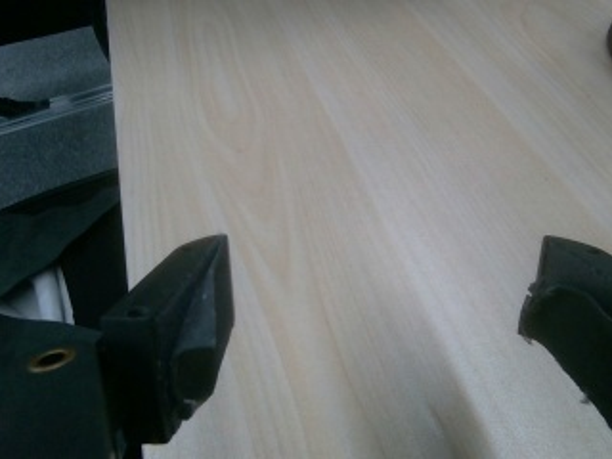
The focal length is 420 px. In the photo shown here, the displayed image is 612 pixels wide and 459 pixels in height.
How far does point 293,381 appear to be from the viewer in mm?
145

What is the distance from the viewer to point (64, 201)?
440mm

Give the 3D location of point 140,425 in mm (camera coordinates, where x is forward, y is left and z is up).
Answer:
(68, 26, -31)

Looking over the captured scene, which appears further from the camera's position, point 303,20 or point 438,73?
point 303,20

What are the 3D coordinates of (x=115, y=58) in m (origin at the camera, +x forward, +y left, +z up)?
(0.273, 0.119, 0.108)

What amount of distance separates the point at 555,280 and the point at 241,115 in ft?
0.596

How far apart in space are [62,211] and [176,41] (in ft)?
0.594

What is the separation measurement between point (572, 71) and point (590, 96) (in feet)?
0.069

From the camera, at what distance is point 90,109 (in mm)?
1229

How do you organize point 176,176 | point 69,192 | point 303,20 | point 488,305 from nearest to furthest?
point 488,305, point 176,176, point 303,20, point 69,192

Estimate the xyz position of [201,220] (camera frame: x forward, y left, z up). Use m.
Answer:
(0.191, 0.046, 0.004)

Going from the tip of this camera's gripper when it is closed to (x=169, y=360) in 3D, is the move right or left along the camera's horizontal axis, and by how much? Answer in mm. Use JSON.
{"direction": "left", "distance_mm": 41}

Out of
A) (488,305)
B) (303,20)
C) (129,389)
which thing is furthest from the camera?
(303,20)

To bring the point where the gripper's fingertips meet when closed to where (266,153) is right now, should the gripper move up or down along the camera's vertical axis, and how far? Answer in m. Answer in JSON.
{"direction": "up", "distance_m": 0.044}

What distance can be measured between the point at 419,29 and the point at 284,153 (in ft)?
0.407

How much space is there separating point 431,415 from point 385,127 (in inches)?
5.33

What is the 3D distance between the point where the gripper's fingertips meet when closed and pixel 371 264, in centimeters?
5.6

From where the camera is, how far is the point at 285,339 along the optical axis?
0.154m

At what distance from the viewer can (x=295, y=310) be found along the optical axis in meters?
0.160

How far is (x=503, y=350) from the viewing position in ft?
0.454

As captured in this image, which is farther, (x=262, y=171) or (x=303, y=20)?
(x=303, y=20)

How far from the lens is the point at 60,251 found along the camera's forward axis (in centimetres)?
31.9

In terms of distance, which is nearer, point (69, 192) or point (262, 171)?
point (262, 171)

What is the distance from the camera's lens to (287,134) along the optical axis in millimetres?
214

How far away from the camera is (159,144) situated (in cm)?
22.3

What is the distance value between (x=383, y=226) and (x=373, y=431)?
0.261ft

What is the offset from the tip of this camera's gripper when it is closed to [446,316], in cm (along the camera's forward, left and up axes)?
(3.8, -3.3, -2.6)
